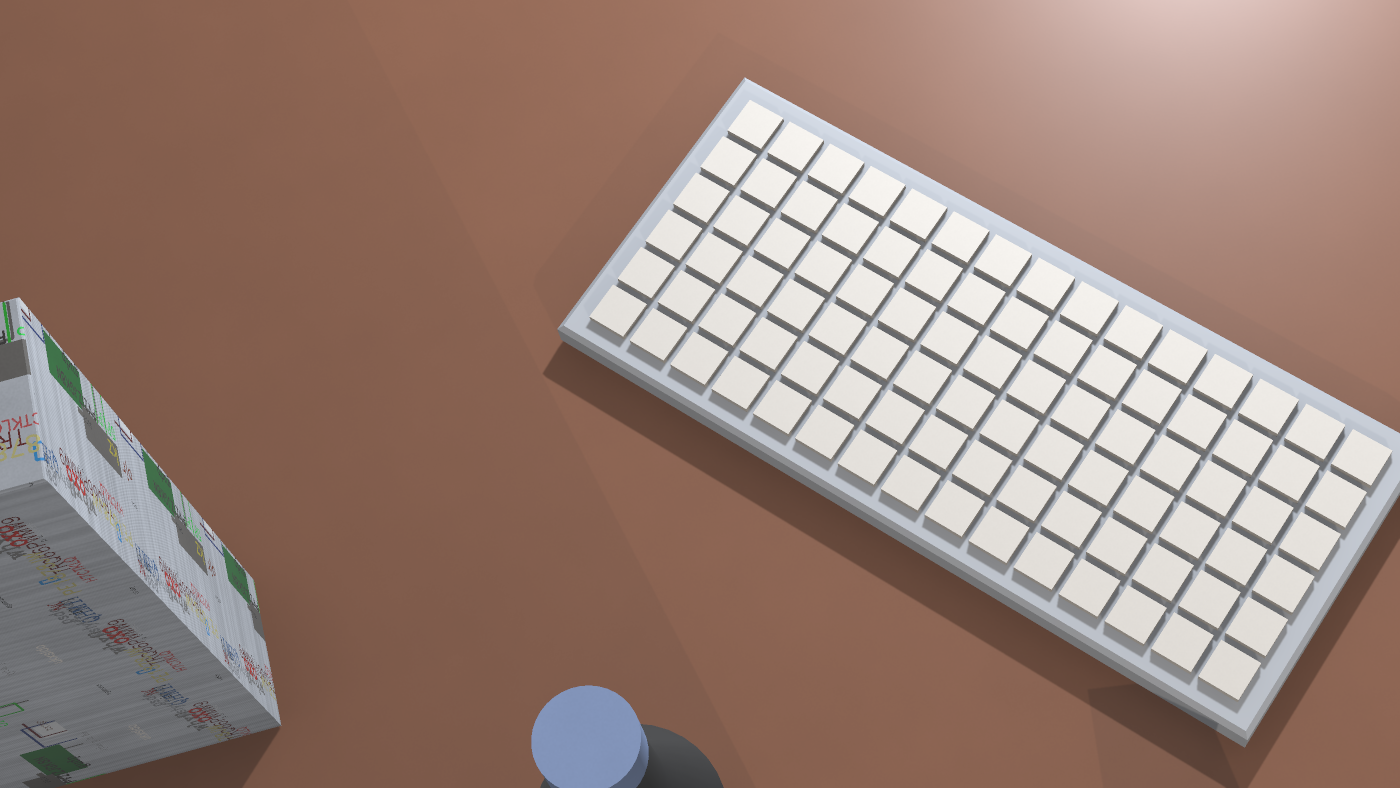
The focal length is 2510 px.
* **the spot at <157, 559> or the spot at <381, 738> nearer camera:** The spot at <157, 559>
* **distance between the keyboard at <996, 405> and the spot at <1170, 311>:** 8 cm
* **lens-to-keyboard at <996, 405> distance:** 94 cm
